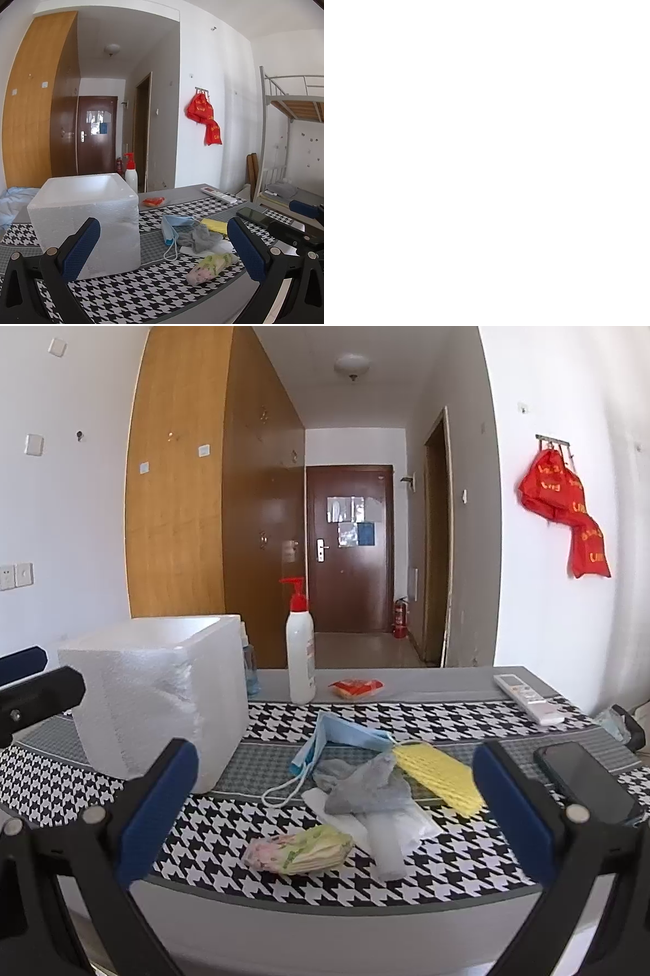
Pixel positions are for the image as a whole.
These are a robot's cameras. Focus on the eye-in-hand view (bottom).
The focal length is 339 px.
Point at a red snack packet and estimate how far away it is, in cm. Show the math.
Position in the image: (356, 688)
Edges: (332, 690), (382, 686)
Size in pixels = √((382 - 332)² + (690 - 686)²) = 50 px
Physical size ≈ 8.5 cm
Depth = focal length × physical size / size in pixels = 339 × 8.5 / 50 = 57.6 cm
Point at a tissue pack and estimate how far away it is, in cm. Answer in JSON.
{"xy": [301, 850], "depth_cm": 21.8}
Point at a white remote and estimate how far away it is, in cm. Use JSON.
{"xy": [527, 698], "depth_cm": 47.8}
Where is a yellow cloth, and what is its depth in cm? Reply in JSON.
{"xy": [439, 775], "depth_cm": 31.4}
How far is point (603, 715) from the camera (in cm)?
132.4
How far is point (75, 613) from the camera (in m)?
1.163
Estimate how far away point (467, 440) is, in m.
1.532
